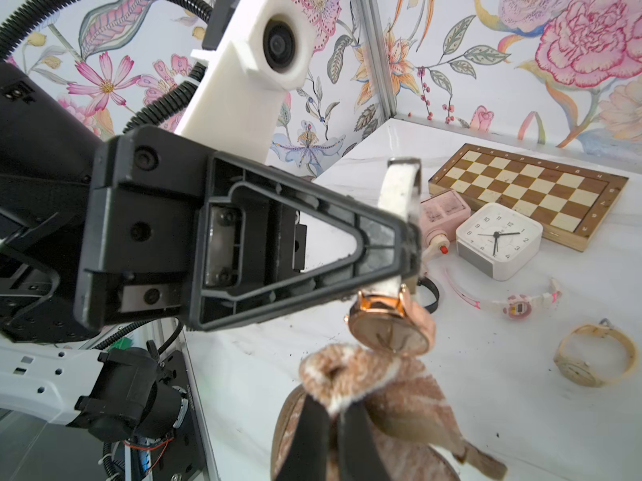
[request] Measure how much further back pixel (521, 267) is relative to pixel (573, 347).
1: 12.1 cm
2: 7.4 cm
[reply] 2
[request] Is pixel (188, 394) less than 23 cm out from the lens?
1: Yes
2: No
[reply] 2
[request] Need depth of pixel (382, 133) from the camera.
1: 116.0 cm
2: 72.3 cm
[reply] 2
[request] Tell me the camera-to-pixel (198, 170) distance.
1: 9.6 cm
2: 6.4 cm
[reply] 1
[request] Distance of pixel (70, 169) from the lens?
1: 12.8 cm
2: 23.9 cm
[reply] 1
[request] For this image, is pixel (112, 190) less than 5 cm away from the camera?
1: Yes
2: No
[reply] 2
